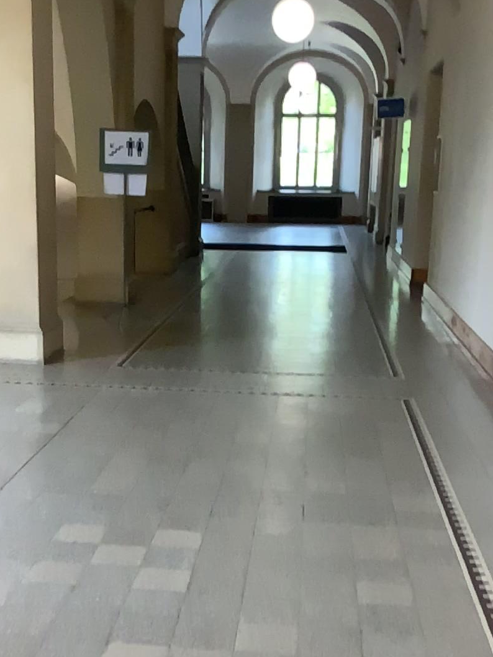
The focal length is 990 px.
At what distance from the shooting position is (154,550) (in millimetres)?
3847

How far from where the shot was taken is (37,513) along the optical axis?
165 inches

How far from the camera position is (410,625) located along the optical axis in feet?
10.8

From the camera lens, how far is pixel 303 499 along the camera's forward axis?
4.54 meters

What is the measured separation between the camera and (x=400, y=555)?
392 centimetres

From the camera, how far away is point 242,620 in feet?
10.7
